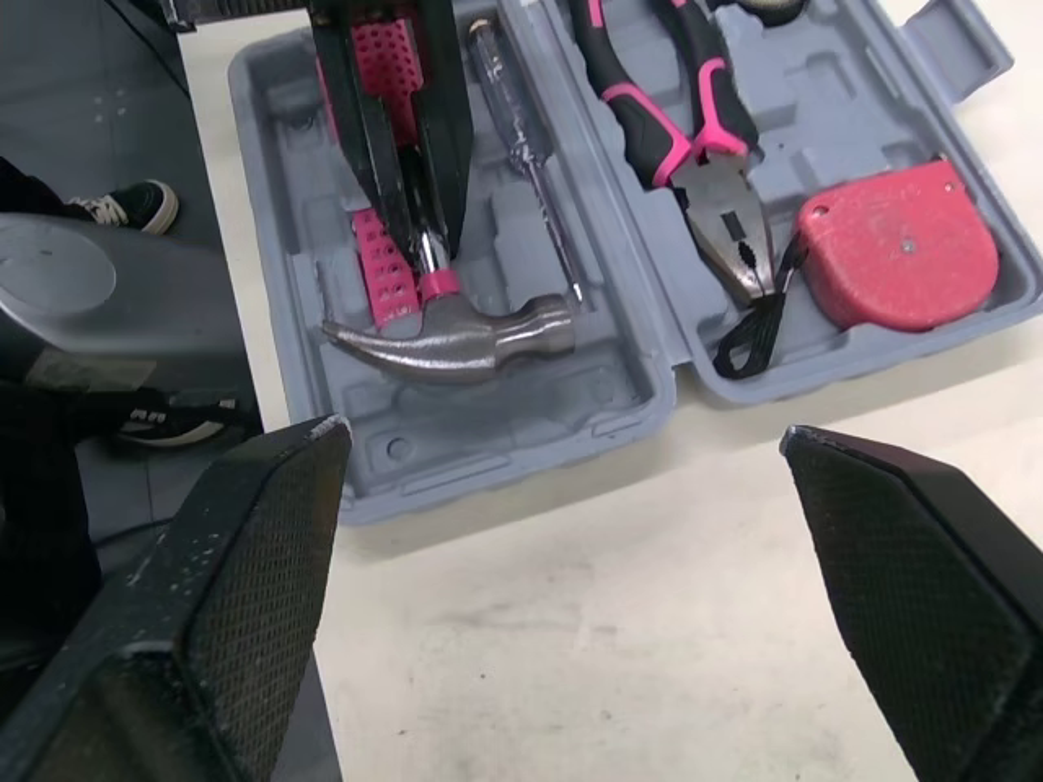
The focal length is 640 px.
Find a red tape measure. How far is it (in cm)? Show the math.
Location: (897, 245)
Edges: (806, 278), (988, 228)
Apparent size = sqrt((988 - 806)^2 + (278 - 228)^2) = 189 px
Physical size: about 6.0 cm
Depth = focal length * physical size / apparent size = 640 * 6.0 / 189 = 20.3 cm
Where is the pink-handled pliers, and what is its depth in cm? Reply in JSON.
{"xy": [724, 118], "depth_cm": 22.7}
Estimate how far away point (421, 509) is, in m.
0.195
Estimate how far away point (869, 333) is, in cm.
20.3
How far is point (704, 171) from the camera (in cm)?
22.4
